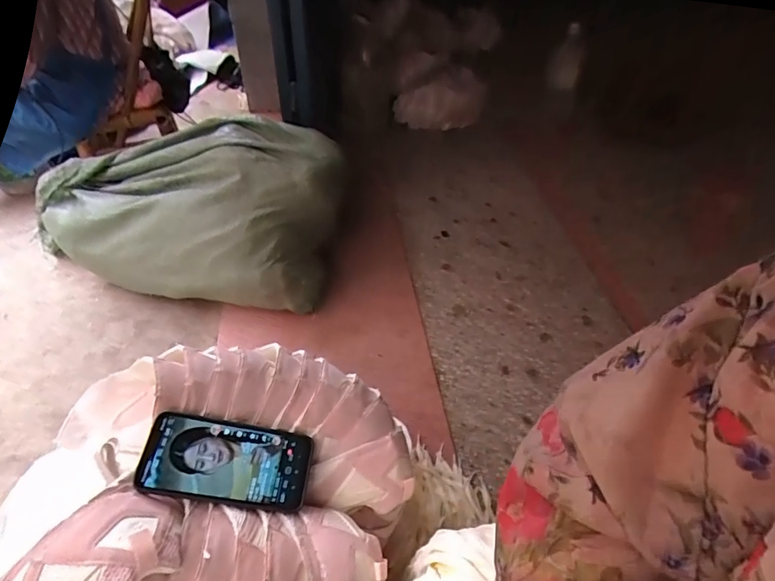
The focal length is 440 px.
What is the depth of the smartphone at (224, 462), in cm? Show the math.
Edge pixels: (143, 450), (308, 474)
True span across the line of sight ≈ 17.4 cm
Apparent span = √((308 − 143)² + (474 − 450)²) = 167 px
Depth = focal length × true span / apparent span = 440 × 17.4 / 167 = 45.8 cm
